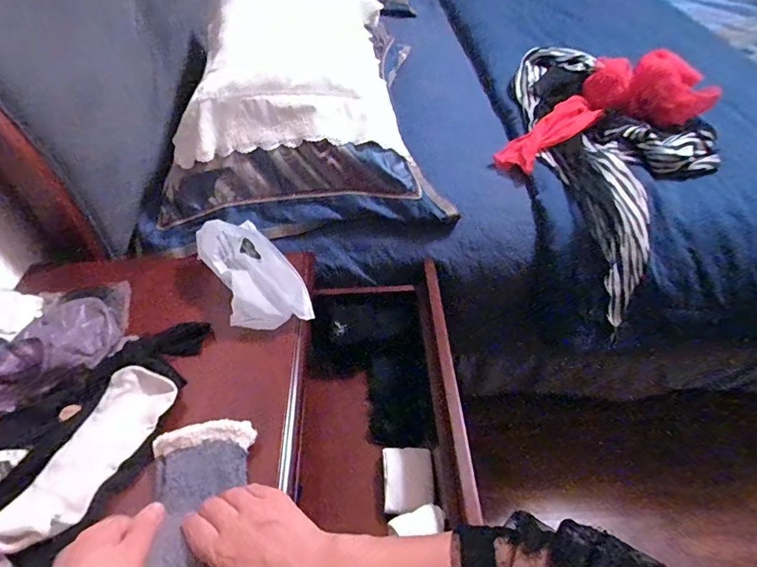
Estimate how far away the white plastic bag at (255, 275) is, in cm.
65.6
